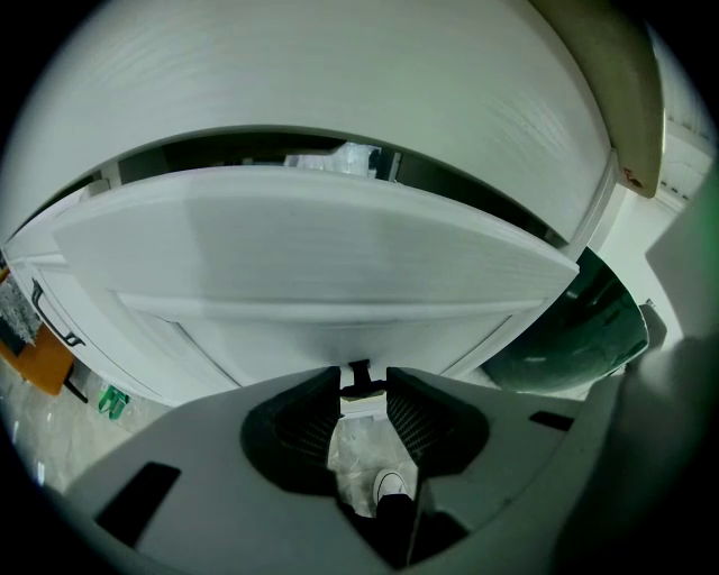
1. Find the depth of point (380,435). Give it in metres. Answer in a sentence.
Point (380,435) lies at roughly 0.446 metres from the camera.
